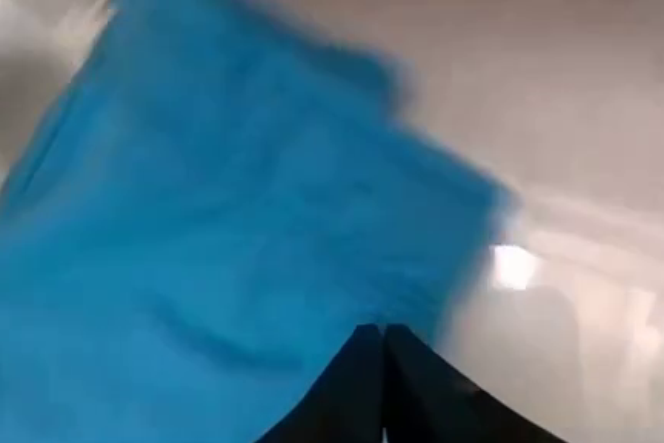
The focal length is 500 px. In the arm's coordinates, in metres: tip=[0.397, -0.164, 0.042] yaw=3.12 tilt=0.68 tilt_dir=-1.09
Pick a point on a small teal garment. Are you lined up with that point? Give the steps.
Small teal garment: pixel (231, 220)
Going straight down, the gripper lands at: (411, 354)
Error right in the image ≈ -0.057 m
Error up in the image ≈ 0.044 m
Image right, in the arm's axes = (cos(yaw), sin(yaw)) = (cos(3.12), sin(3.12)) = (-1.000, 0.022)
Image up, in the arm's axes = (-sin(yaw), cos(yaw)) = (-0.022, -1.000)
Move = error right * image right + error up * image up = -0.057 * (-1.000, 0.022) + 0.044 * (-0.022, -1.000) = (0.056, -0.045) m
Goal = tip + move = (0.397, -0.164) + (0.056, -0.045) = (0.453, -0.209) m
Length of the move = sqrt(0.056^2 + (-0.045)^2) = 0.072 m
Lined up (within 0.02 m)? 0.072 >= 0.02, so no
